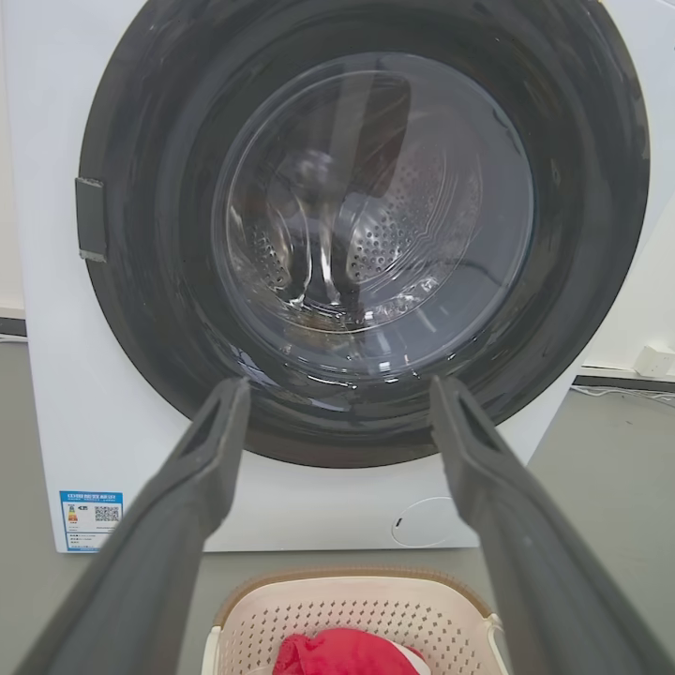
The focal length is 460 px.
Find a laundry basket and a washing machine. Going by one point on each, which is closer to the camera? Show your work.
Laundry basket: pixel (412, 606), depth ≈ 49.4 cm
Washing machine: pixel (345, 184), depth ≈ 42.5 cm
Compare the depths: 42.5 < 49.4
Closer to the camera: washing machine
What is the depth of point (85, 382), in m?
0.44
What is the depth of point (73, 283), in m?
0.40
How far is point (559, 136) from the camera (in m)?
0.38
